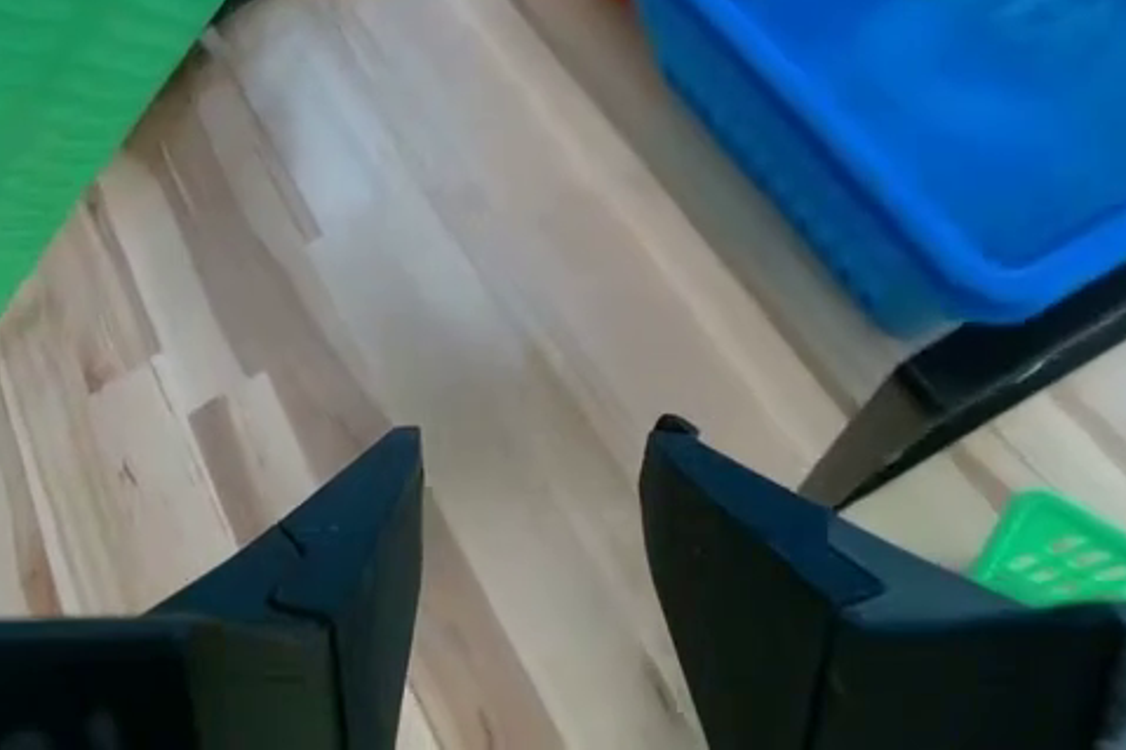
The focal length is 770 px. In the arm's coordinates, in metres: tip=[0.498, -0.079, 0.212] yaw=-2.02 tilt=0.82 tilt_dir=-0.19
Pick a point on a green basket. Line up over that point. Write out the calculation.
Green basket: pixel (1059, 558)
Where the gripper would land: (640, 594)
Error right in the picture ≈ 0.133 m
Error up in the picture ≈ 0.005 m
Picture right, in the arm's axes = (cos(yaw), sin(yaw)) = (cos(-2.02), sin(-2.02)) = (-0.434, -0.901)
Picture up, in the arm's axes = (-sin(yaw), cos(yaw)) = (0.901, -0.434)
Move = error right × picture right + error up × picture up = 0.133 × (-0.434, -0.901) + 0.005 × (0.901, -0.434) = (-0.053, -0.122) m
New position = tip + move = (0.498, -0.079) + (-0.053, -0.122) = (0.445, -0.201) m
Distance to move = √((-0.053)² + (-0.122)²) = 0.133 m
Lined up before moving (within 0.02 m)? 0.133 ≥ 0.02, so no
